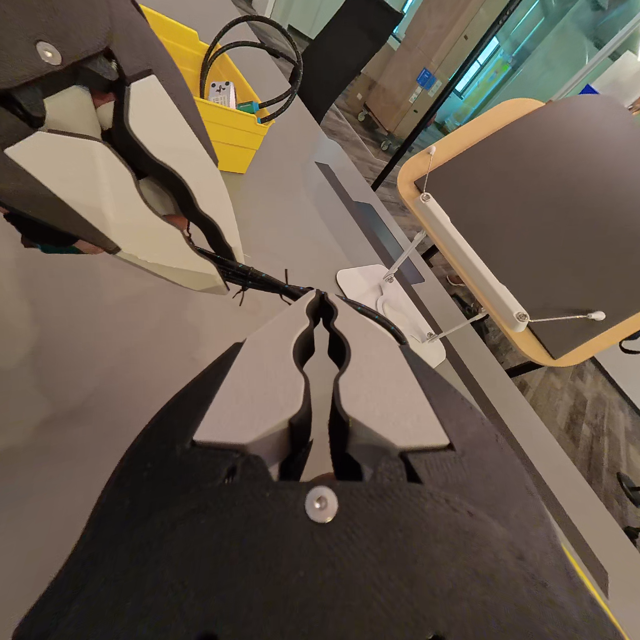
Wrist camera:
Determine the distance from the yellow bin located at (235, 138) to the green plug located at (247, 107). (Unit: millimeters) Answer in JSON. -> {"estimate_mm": 52}
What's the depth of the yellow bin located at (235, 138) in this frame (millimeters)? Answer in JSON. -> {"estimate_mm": 411}
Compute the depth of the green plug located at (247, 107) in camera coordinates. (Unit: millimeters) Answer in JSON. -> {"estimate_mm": 411}
